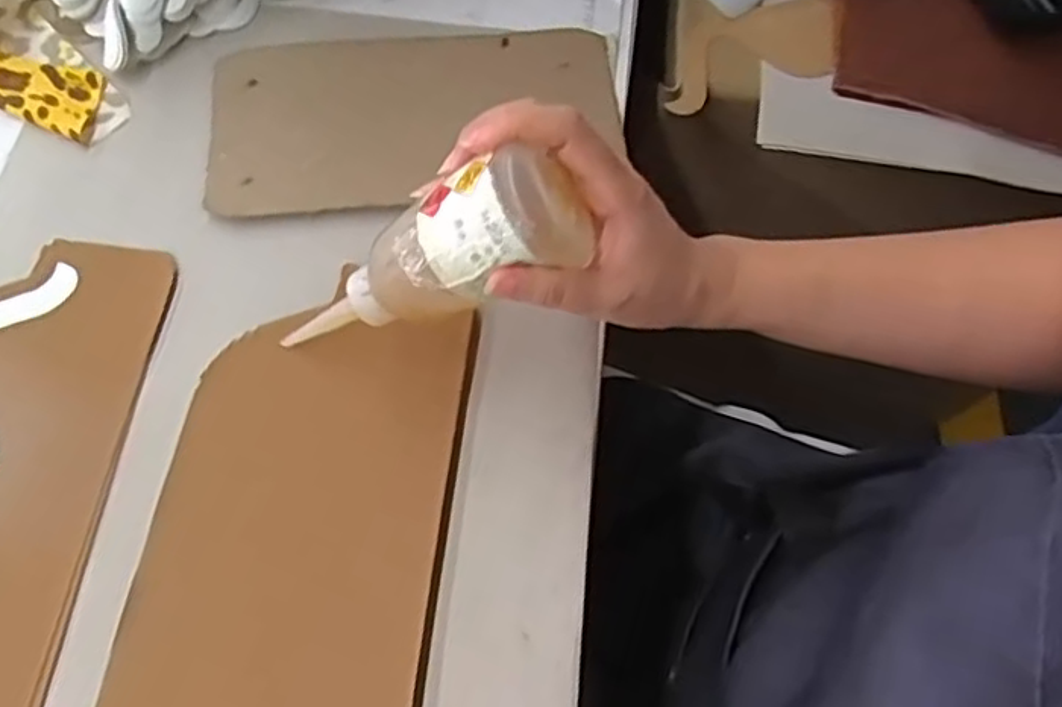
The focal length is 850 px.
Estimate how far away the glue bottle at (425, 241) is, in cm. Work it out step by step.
Edge pixels: (281, 341), (595, 224)
Physical size ≈ 16.0 cm
Size in the image = √((595 - 281)² + (341 - 224)²) = 335 px
Depth = focal length · physical size / size in the image = 850 · 16.0 / 335 = 40.6 cm
